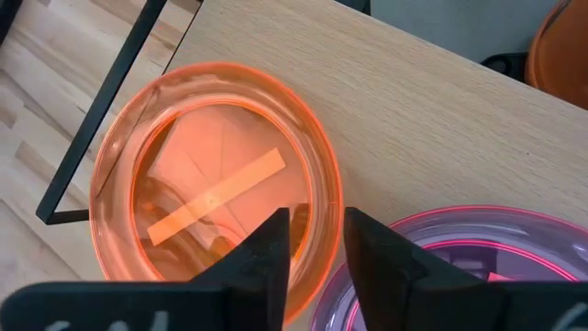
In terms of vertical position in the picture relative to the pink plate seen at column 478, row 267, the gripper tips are further up.
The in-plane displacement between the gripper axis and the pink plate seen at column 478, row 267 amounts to 7.6 cm right and 3.5 cm down.
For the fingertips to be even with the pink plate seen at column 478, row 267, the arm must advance 1.7 cm.
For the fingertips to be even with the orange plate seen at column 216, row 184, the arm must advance 6.9 cm.
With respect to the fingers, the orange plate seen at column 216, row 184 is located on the left.
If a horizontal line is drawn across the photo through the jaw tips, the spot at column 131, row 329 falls below it.
